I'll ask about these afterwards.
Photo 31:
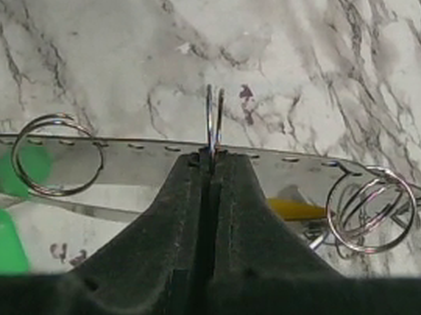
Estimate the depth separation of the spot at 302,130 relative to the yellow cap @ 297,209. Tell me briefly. Close to 223 millimetres.
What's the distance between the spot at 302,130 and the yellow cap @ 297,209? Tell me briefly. 228 millimetres
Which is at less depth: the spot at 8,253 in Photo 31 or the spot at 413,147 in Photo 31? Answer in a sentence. It looks like the spot at 8,253 in Photo 31 is nearer.
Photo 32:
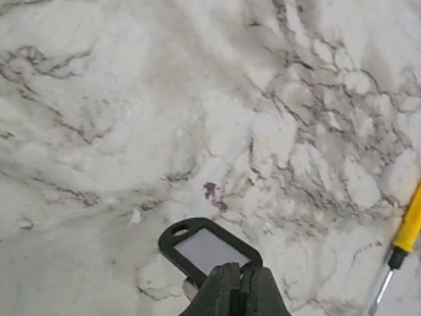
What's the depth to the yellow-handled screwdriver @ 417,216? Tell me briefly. Depth: 453 millimetres.
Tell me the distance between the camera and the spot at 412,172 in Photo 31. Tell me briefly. The spot at 412,172 in Photo 31 sits about 409 millimetres away.
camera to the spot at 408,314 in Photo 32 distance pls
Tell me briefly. The spot at 408,314 in Photo 32 sits about 548 millimetres away.
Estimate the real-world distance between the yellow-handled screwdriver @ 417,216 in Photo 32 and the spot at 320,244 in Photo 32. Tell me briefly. Around 136 millimetres.
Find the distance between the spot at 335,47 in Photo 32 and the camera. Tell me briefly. About 316 millimetres.
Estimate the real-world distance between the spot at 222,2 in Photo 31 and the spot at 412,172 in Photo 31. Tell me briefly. About 171 millimetres apart.
